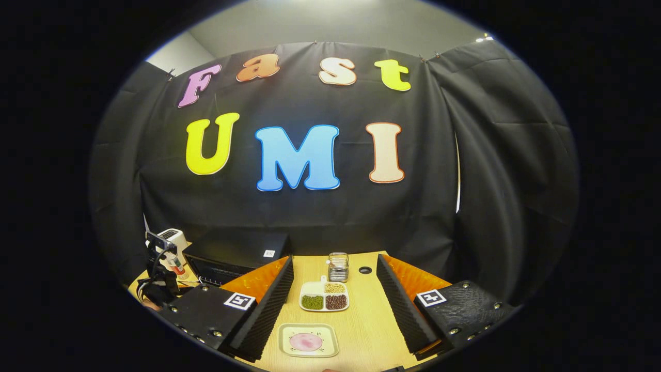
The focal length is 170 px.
Input: Which has the larger distance to the camera, pixel (325,232) or the electric oven seen at (232,261)?
Output: Pixel (325,232)
Input: Less than 0.3 m from the camera: is that where pixel (316,99) is? Reply YES or NO.
Output: NO
Input: What is the distance between the camera and pixel (238,195) in meters?
Output: 0.624 m
Input: Depth estimate for pixel (302,78), please. In meters, please.
Output: 0.567 m
Input: Report the depth value at pixel (451,257). In meters, please.
Output: 0.633 m
